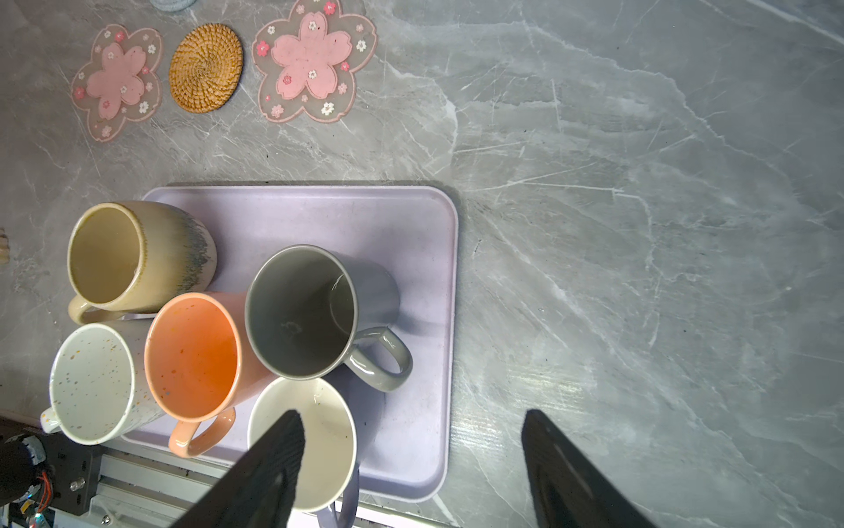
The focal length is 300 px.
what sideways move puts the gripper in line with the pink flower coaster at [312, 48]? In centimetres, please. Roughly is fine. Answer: Relative to the jaws, the side-to-side position of the pink flower coaster at [312, 48] is 12 centimetres left.
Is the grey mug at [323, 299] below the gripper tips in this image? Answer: No.
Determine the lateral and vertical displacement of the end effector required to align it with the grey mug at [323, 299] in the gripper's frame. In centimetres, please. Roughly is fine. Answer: The in-plane displacement from the gripper axis to the grey mug at [323, 299] amounts to 9 centimetres left and 8 centimetres down.
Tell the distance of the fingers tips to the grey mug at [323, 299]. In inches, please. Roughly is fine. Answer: The straight-line distance between the gripper tips and the grey mug at [323, 299] is 9 inches.
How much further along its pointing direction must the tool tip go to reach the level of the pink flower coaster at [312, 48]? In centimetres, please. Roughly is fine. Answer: Moving straight along its axis, the tool tip reaches the level of the pink flower coaster at [312, 48] after 34 centimetres.
